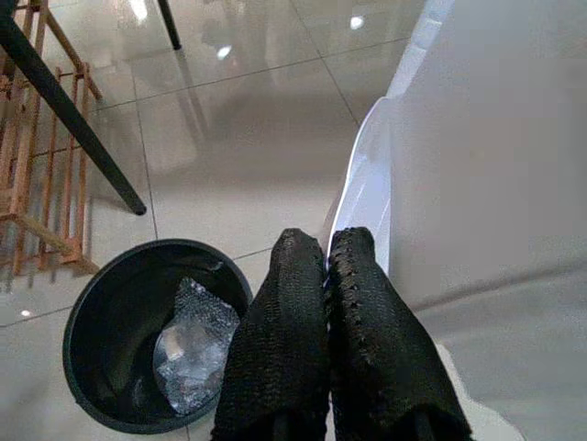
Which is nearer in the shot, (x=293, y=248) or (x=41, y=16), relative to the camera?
(x=293, y=248)

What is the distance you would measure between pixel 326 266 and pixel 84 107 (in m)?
1.03

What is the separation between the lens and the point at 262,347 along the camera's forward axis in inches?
2.30

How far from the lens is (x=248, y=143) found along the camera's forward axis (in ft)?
2.98

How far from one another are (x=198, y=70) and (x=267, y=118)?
26.3 centimetres

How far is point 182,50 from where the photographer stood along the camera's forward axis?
105.0 centimetres

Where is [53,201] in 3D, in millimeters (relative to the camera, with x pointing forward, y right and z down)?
(813, -537, -38)

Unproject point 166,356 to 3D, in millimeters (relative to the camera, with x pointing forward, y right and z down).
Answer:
(670, -234, 251)

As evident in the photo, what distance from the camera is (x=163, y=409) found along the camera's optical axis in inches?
21.95

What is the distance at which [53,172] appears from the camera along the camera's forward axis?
83.8cm

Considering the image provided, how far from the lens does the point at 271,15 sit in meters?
1.11

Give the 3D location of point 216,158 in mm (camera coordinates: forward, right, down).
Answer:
(891, -187, -146)

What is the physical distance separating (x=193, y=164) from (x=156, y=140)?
0.418ft

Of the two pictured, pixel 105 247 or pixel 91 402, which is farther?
pixel 105 247

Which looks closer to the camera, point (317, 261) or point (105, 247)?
point (317, 261)

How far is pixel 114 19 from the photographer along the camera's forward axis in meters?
1.12

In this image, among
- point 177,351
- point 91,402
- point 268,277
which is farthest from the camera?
point 177,351

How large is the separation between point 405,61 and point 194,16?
3.839 feet

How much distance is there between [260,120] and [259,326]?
3.010 ft

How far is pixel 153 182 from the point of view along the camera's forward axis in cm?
86.6

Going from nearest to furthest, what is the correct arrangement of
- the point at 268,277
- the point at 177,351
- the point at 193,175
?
the point at 268,277
the point at 177,351
the point at 193,175

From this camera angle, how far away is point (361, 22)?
1.09 meters

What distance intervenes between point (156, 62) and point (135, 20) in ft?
0.69
